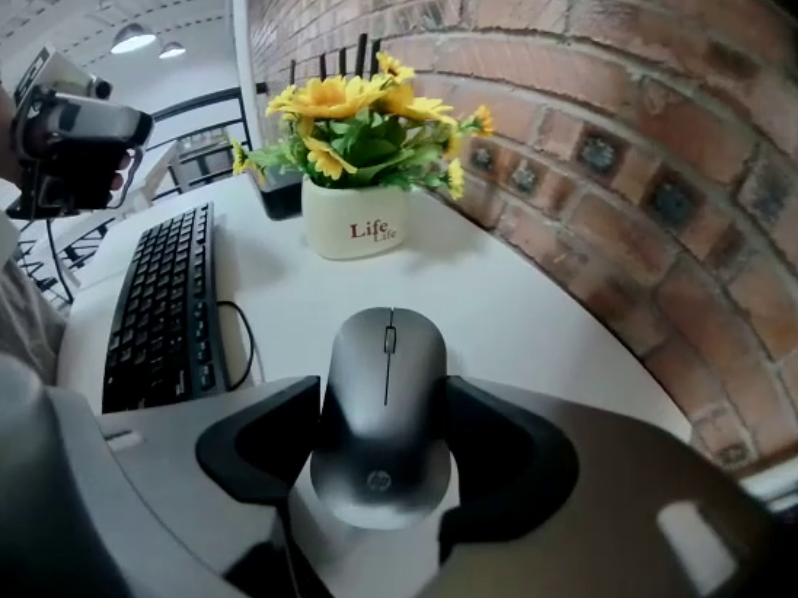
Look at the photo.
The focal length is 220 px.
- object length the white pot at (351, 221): 11 cm
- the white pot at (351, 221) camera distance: 20 cm
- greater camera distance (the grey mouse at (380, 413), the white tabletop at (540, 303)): the white tabletop
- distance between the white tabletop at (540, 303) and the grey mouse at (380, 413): 21 cm
